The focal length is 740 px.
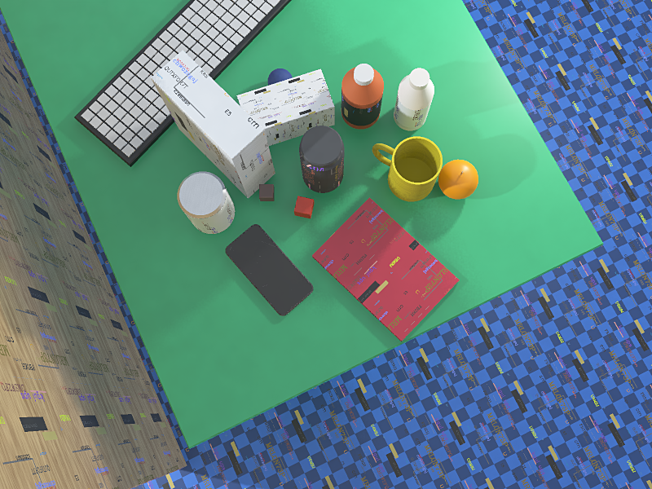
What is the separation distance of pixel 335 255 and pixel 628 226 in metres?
1.01

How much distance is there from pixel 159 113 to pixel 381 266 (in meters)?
0.45

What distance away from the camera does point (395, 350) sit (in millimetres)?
1817

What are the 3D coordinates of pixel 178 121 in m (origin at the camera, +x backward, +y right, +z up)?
(-1.196, -0.238, 0.197)

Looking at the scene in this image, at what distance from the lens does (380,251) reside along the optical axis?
1199 mm

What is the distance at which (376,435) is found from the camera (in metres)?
1.77

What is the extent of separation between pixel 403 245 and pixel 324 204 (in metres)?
0.15

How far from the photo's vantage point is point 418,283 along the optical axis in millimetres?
1187

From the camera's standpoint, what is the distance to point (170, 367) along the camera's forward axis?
3.850 feet

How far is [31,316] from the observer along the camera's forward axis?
1.19 metres

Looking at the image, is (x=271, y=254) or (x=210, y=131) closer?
(x=210, y=131)

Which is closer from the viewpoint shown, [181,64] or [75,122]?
[181,64]

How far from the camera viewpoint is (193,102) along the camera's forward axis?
1055 mm

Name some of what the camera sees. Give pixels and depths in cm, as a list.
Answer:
- keyboard (132, 91): 125.8 cm
- jar (322, 159): 109.6 cm

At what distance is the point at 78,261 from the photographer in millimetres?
1660

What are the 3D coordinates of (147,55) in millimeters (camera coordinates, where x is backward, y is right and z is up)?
(-1271, -304, 323)

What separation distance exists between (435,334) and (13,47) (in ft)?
4.43

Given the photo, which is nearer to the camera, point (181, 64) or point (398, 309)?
point (181, 64)
